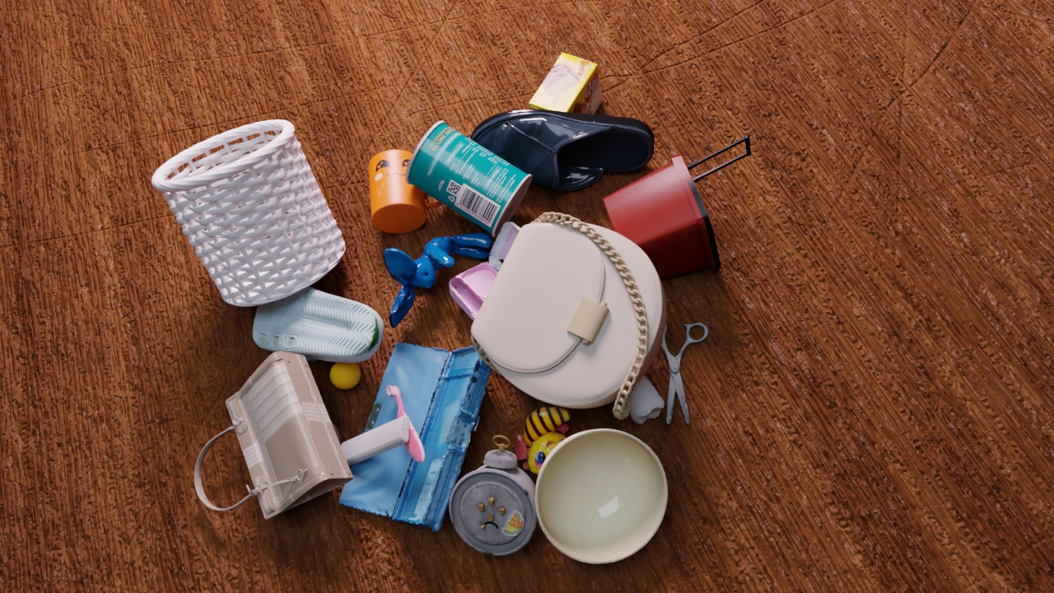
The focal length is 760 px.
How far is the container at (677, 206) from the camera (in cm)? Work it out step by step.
Edge pixels: (605, 197), (748, 155)
Actual size: about 19.2 cm
Apparent size = sqrt((748 - 605)^2 + (197 - 155)^2) = 149 px
Distance = focal length * actual size / apparent size = 760 * 19.2 / 149 = 97.9 cm
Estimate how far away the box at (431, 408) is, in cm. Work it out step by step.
Edge pixels: (464, 347), (401, 522)
Actual size: about 23.6 cm
Apparent size = sqrt((464 - 401)^2 + (522 - 347)^2) = 186 px
Distance = focal length * actual size / apparent size = 760 * 23.6 / 186 = 96.4 cm
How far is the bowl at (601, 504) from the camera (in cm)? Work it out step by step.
Edge pixels: (601, 428), (601, 564)
Actual size: about 15.5 cm
Apparent size = 564 - 428 = 136 px
Distance = focal length * actual size / apparent size = 760 * 15.5 / 136 = 86.6 cm
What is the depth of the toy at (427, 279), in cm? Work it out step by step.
Edge pixels: (389, 316), (492, 239)
Actual size: about 17.4 cm
Apparent size = sqrt((492 - 389)^2 + (316 - 239)^2) = 129 px
Distance = focal length * actual size / apparent size = 760 * 17.4 / 129 = 102.5 cm
